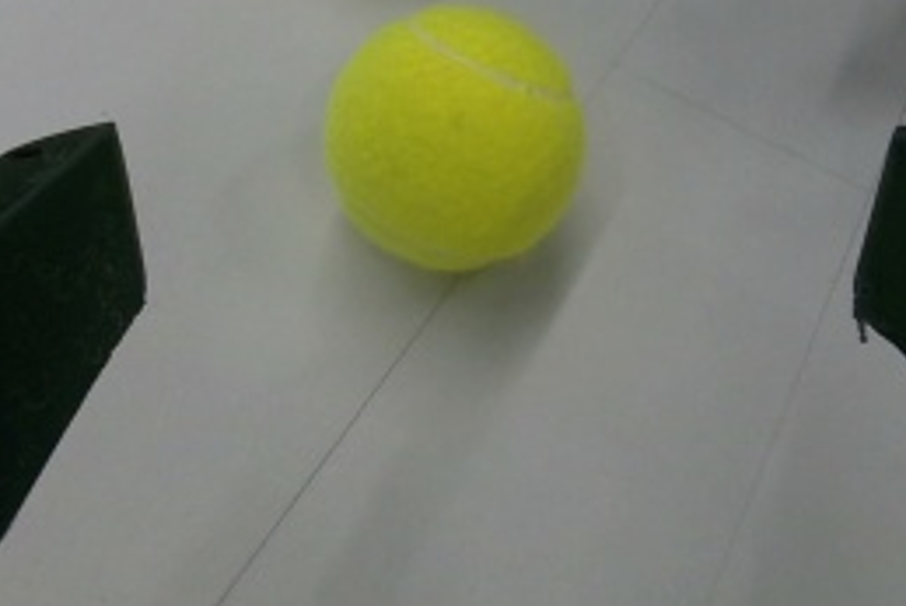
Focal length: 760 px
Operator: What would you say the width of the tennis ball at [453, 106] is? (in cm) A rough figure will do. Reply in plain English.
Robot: The true width of the tennis ball at [453, 106] is 6 cm.
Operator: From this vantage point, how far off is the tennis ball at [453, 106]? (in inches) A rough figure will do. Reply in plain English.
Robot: The depth of the tennis ball at [453, 106] is 7 in.
